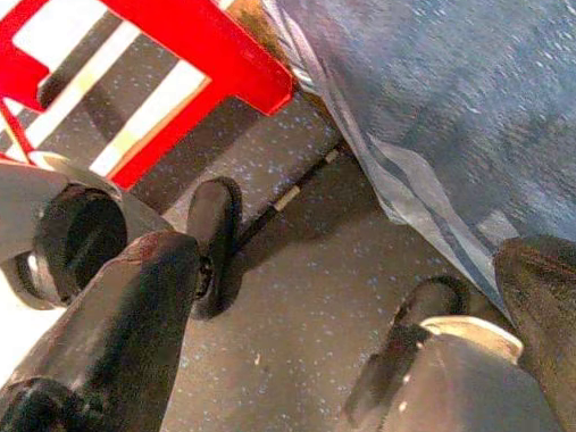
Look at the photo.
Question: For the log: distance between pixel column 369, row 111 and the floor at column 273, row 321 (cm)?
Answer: 45.4 centimeters.

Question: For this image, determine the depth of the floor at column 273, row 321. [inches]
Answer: 25.8 inches.

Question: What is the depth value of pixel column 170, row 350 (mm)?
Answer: 80 millimeters.

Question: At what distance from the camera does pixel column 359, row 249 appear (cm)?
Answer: 62.2 centimeters.

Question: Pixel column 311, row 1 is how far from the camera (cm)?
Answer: 24.5 centimeters.

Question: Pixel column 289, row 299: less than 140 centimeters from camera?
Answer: Yes.

